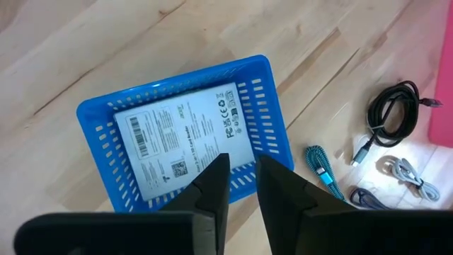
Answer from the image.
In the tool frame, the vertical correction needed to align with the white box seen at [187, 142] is 0.041 metres down.
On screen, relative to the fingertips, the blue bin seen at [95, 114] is higher.
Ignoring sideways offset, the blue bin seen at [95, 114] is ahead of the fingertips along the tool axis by 0.074 metres.
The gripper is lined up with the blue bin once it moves 0.112 metres left and 0.000 metres up.
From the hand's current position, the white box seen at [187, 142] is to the left.
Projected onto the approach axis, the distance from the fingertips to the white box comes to 0.111 metres.
